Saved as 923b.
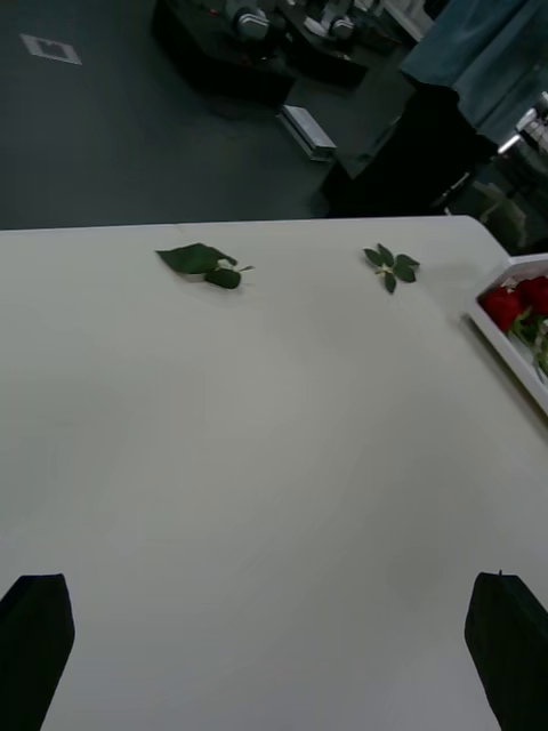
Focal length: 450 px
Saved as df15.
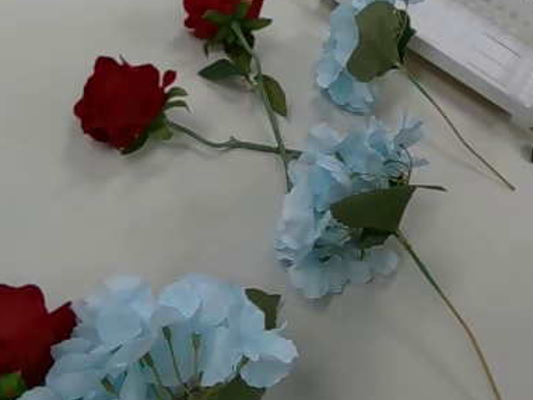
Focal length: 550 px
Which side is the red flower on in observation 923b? right
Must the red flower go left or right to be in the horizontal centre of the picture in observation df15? right
